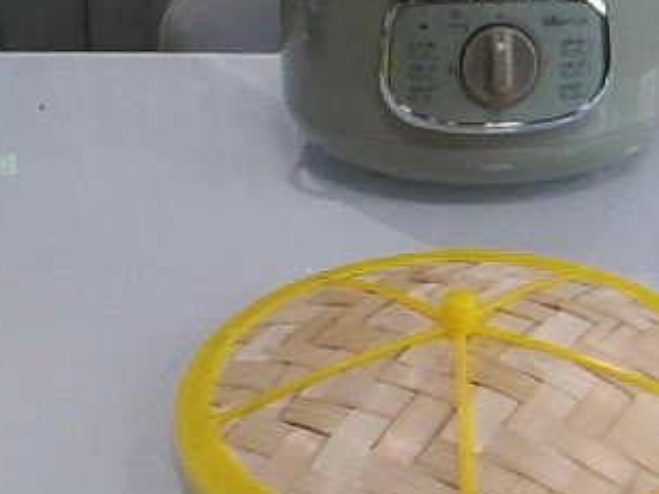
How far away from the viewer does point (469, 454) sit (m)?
0.352 m.
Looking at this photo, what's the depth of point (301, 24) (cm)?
60.9 cm.
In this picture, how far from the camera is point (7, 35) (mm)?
1613 mm.
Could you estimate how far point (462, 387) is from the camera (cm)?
37.5 cm.
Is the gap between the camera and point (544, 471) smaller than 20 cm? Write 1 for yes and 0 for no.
0
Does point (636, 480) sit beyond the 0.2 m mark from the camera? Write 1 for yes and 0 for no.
1
